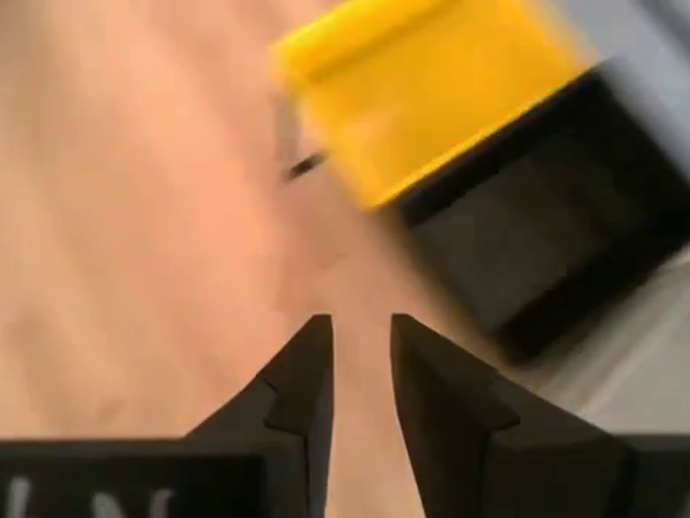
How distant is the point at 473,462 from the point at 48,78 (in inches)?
22.77

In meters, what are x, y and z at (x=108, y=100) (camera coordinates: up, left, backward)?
(0.171, 0.254, -0.480)

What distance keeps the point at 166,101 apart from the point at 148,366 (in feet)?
0.910

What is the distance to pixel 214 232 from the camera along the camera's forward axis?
0.466 meters

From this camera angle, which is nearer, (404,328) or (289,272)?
(404,328)

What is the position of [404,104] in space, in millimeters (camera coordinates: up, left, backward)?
(111, -42, -337)

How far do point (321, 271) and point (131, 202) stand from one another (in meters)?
0.207

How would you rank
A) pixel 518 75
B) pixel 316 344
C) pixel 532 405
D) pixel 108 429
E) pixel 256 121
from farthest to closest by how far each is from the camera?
pixel 256 121, pixel 108 429, pixel 518 75, pixel 316 344, pixel 532 405

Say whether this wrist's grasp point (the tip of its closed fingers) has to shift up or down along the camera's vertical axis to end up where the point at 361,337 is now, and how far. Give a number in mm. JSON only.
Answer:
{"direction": "down", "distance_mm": 59}

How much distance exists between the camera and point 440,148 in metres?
0.334

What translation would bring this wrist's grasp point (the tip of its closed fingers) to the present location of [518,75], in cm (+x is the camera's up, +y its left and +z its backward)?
(14.2, -11.4, -21.2)

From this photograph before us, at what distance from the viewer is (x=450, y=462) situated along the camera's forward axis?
7.1 centimetres

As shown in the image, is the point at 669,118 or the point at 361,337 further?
the point at 669,118

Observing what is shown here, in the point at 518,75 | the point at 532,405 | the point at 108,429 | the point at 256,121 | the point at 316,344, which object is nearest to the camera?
the point at 532,405

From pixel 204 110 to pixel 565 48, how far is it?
0.348 meters

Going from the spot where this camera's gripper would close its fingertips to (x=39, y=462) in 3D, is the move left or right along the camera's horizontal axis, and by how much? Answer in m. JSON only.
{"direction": "left", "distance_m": 0.025}

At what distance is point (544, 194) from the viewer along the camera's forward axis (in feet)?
1.174

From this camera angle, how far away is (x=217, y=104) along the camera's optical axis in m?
0.493

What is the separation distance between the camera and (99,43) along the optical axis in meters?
0.492

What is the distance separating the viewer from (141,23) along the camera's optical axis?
1.647 feet

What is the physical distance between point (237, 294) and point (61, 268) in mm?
177

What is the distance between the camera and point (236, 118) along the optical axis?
49.2cm

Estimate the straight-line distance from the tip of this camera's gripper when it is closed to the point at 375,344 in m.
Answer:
0.362

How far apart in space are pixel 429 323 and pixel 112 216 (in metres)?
0.338

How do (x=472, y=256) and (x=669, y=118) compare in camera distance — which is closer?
(x=472, y=256)

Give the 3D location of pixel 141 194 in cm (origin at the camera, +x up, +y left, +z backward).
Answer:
(6.6, 20.9, -46.4)

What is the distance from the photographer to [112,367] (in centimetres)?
42.8
